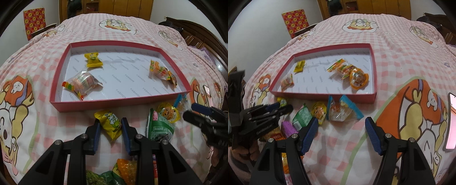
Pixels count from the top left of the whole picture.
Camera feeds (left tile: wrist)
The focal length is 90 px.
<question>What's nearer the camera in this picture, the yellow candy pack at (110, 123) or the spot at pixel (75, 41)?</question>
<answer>yellow candy pack at (110, 123)</answer>
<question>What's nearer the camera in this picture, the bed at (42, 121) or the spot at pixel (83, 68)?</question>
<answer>bed at (42, 121)</answer>
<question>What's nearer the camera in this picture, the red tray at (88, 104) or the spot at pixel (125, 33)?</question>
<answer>red tray at (88, 104)</answer>
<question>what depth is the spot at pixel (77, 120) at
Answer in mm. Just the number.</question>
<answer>119</answer>
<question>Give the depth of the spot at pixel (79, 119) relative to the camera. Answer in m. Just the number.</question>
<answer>0.12</answer>
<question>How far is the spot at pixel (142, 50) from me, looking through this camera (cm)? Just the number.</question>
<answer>22</answer>
